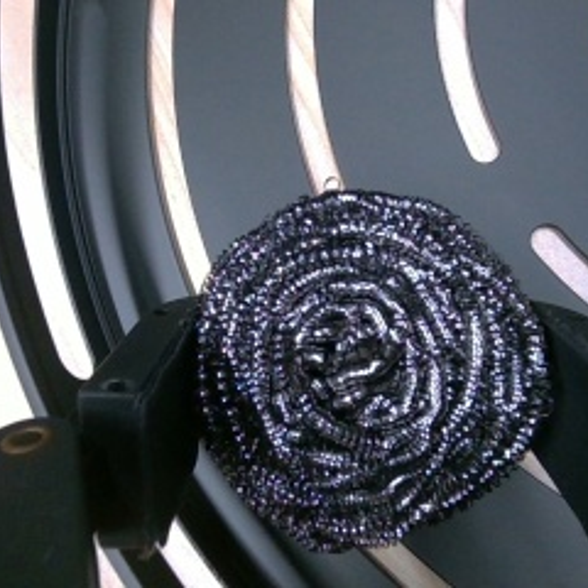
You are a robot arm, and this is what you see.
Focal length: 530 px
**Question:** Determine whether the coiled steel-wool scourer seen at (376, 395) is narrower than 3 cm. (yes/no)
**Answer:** no

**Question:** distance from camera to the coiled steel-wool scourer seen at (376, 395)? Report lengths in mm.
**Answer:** approx. 69 mm

